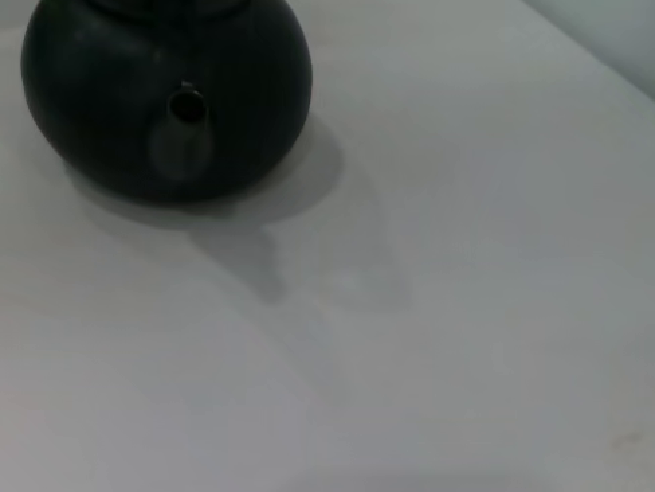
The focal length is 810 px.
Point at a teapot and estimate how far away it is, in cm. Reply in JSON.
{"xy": [183, 114], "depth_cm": 28.6}
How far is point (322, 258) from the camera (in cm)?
37.3
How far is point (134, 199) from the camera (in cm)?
39.1
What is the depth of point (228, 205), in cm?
39.5
